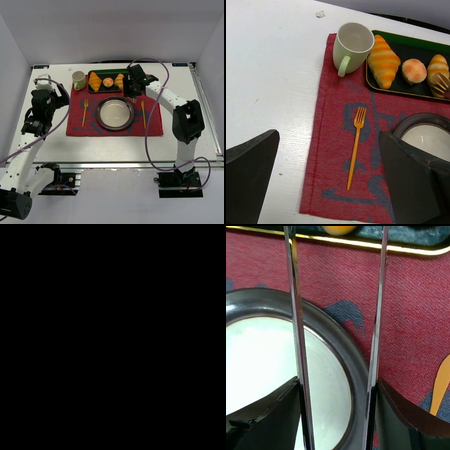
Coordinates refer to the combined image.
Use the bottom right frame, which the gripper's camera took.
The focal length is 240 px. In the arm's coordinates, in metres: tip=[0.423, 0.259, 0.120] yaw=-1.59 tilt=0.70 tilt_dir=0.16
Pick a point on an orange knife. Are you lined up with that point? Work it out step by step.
Orange knife: at (446, 378)
Where the gripper would land if lowered vertically: (352, 360)
Offset right in the image: about 0.089 m
Offset up in the image: about -0.021 m
Image right, in the arm's axes = (cos(yaw), sin(yaw)) = (cos(-1.59), sin(-1.59)) = (-0.019, -1.000)
Image up, in the arm's axes = (-sin(yaw), cos(yaw)) = (1.000, -0.019)
Move = offset right * image right + offset up * image up = 0.089 * (-0.019, -1.000) + (-0.021) * (1.000, -0.019) = (-0.023, -0.089) m
Goal = tip + move = (0.423, 0.259) + (-0.023, -0.089) = (0.400, 0.170) m
Distance to move = sqrt((-0.023)^2 + (-0.089)^2) = 0.092 m
Lined up (within 0.02 m)? 0.092 >= 0.02, so no
